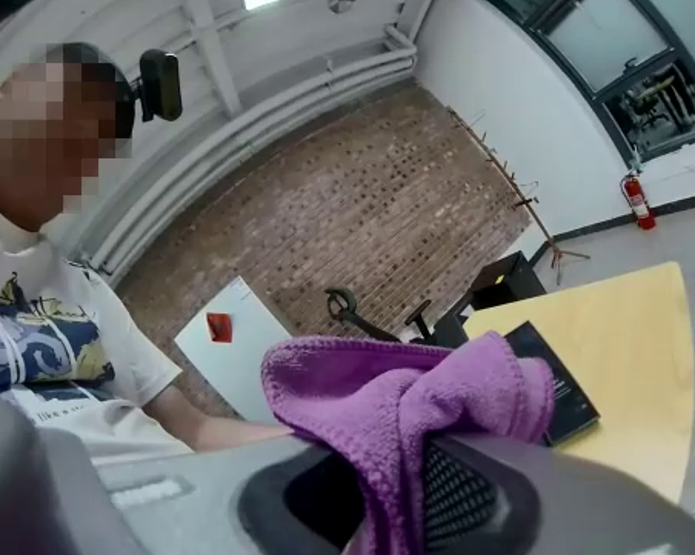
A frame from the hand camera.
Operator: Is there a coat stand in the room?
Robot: Yes, near the white wall.
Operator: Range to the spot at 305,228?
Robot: About 6.2 ft from the camera.
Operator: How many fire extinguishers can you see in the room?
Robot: There is one fire extinguisher.
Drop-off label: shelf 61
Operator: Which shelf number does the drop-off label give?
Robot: Shelf 61
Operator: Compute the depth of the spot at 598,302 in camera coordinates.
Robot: Somewhere near 1.0 ft.
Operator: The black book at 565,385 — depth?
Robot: It's roughly 0.7 ft from the lens.
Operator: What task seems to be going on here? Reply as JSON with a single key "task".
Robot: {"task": "handling a purple cloth near a table"}
